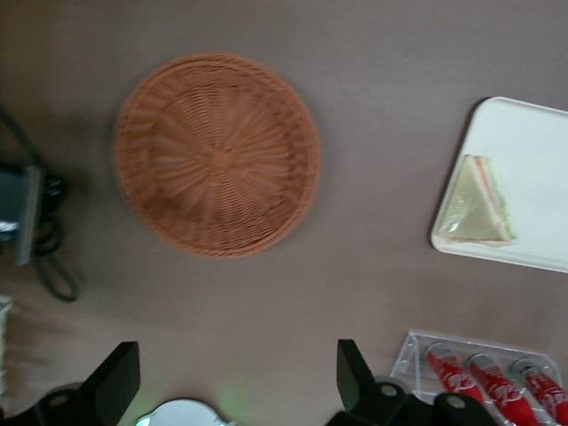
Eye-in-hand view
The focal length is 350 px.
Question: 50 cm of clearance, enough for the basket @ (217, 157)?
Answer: Yes.

